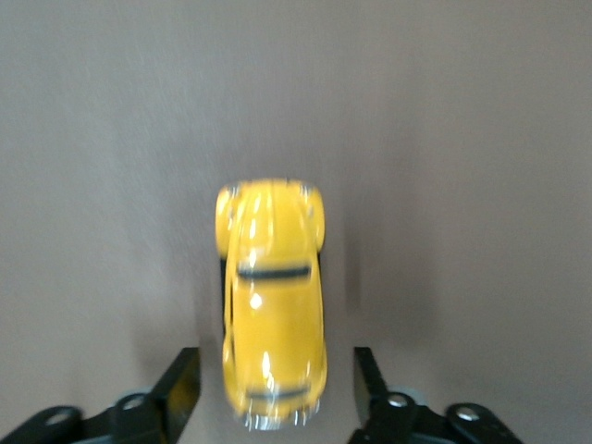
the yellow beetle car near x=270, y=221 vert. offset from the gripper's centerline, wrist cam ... 7cm up
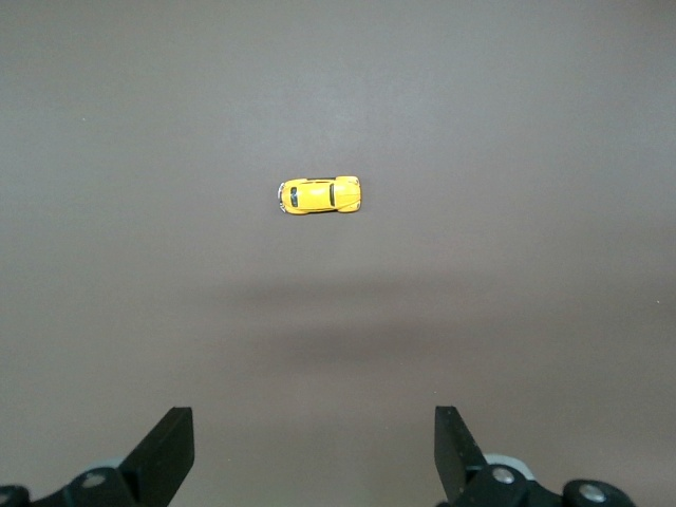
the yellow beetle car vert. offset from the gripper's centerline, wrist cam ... 11cm up
